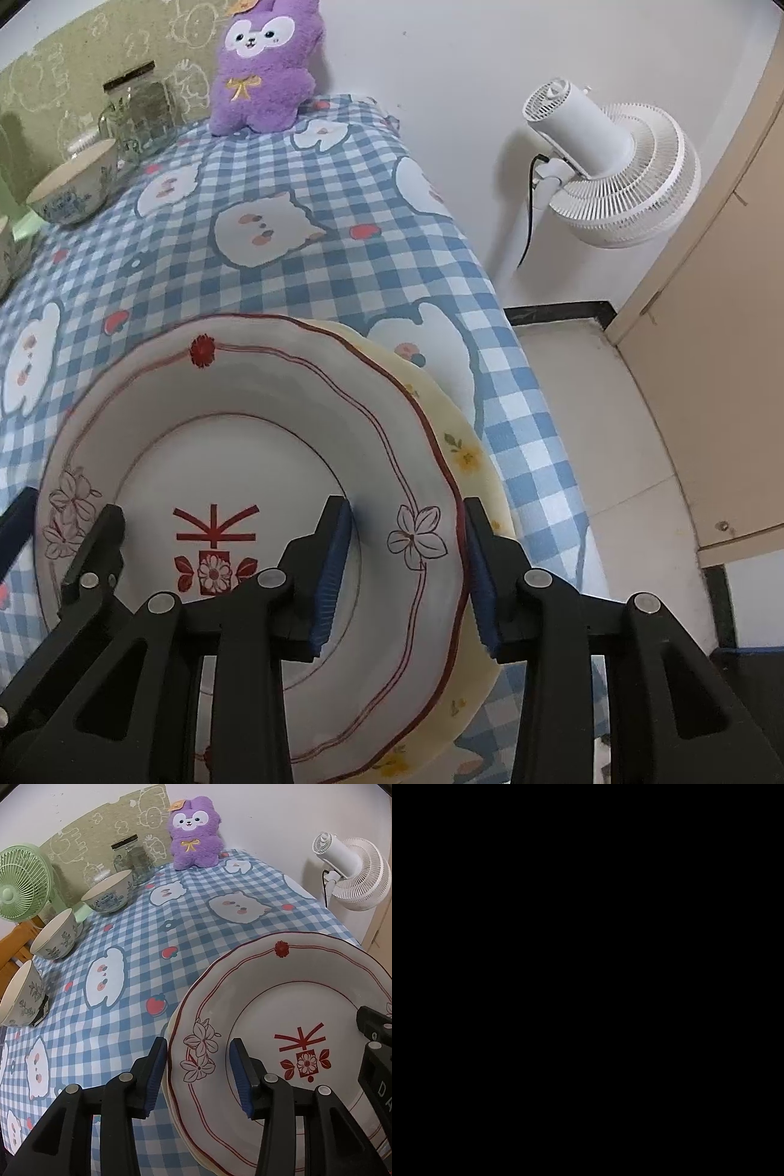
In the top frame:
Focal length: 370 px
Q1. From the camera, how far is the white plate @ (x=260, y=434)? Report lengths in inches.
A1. Roughly 5.6 in

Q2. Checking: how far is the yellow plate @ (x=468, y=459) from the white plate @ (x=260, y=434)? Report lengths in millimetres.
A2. Roughly 82 mm

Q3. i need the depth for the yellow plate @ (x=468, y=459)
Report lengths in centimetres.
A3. Roughly 13.1 cm

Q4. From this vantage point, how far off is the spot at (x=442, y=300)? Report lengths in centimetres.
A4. Roughly 22.3 cm

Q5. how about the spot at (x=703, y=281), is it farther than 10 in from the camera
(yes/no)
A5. Yes

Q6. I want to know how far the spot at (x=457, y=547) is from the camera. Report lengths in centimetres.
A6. Roughly 9.4 cm

